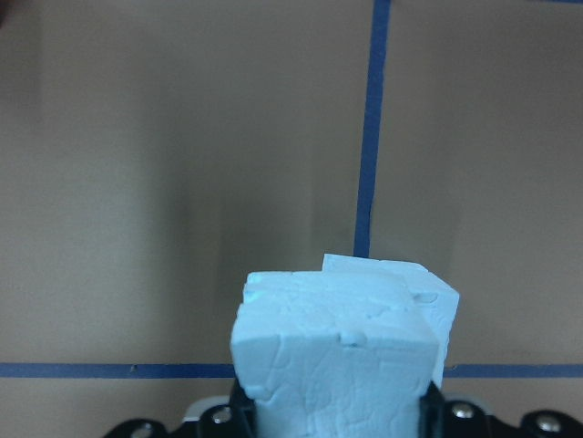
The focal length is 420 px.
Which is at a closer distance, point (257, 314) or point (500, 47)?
point (257, 314)

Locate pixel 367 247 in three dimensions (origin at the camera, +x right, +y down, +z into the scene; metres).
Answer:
(0.046, 0.017, 0.261)

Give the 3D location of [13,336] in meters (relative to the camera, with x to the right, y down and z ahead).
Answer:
(-0.172, 0.071, 0.258)

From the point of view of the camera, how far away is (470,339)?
0.276 metres

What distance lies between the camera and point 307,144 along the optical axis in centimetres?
24.9

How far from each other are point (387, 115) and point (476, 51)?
0.207ft

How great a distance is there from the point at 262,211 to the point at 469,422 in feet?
0.565

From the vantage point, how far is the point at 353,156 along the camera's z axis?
0.826 ft

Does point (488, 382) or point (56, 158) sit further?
point (488, 382)

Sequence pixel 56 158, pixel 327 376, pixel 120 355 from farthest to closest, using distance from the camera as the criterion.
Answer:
1. pixel 120 355
2. pixel 56 158
3. pixel 327 376

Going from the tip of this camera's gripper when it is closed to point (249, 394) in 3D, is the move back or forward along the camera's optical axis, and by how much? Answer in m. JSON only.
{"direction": "back", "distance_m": 0.038}

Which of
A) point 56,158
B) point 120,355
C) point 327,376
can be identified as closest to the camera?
point 327,376

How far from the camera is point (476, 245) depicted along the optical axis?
0.870 feet

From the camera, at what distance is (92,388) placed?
0.266 m

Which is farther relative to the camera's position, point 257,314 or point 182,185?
point 182,185

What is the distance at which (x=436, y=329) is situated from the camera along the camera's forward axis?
0.207 metres

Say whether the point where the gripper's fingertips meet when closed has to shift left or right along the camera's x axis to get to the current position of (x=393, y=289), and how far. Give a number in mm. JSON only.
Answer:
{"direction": "right", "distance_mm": 23}

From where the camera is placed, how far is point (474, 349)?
0.908 feet

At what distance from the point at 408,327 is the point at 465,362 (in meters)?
0.180

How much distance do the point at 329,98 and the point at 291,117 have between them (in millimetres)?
25

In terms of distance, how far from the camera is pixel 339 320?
129 millimetres

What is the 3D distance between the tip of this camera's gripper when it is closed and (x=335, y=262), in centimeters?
9.4

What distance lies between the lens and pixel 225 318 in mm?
264

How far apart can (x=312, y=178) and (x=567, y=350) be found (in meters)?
0.207

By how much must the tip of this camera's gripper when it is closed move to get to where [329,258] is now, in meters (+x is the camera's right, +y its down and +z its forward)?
(0.009, -0.035, 0.092)

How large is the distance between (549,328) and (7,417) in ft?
1.163

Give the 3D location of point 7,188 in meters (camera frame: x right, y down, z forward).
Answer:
(-0.165, -0.019, 0.243)
